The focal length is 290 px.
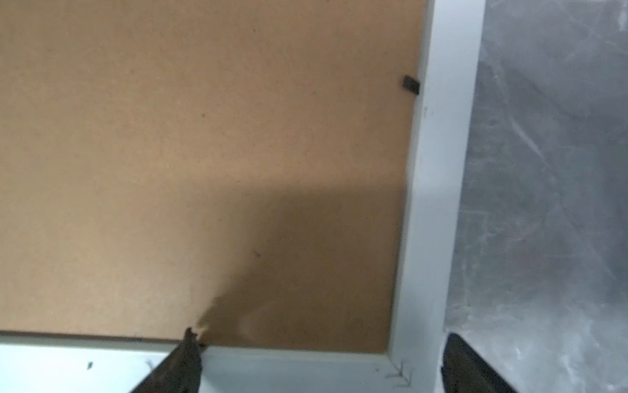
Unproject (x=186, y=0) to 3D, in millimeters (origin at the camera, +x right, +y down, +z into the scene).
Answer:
(-43, -62, 95)

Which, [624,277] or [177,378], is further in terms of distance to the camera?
[624,277]

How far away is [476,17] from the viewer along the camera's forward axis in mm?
95

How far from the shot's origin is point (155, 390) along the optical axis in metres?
0.07

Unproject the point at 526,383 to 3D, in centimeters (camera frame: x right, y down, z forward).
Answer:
(10.1, 8.3, 13.4)

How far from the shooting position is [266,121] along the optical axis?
0.10 metres

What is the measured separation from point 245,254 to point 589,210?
15.3 centimetres

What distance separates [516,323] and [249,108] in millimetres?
147

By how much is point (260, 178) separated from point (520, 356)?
0.14m

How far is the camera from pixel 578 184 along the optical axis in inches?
4.94

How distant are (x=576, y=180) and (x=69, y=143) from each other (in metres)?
0.20

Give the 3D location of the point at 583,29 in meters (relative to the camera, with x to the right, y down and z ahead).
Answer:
(0.118, -0.068, 0.118)

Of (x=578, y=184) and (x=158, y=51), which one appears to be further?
(x=578, y=184)

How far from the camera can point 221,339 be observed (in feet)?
0.34

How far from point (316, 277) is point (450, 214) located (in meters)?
0.05

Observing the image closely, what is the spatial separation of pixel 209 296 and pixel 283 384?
0.04 metres

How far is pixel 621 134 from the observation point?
12.4 centimetres

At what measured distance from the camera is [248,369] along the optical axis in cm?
10.2

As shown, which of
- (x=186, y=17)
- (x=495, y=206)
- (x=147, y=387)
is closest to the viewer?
(x=147, y=387)

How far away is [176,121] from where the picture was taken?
3.86 inches

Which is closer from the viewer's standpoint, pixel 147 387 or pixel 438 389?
pixel 147 387

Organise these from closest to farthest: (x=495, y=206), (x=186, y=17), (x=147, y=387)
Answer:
(x=147, y=387), (x=186, y=17), (x=495, y=206)

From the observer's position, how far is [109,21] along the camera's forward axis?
9.4cm
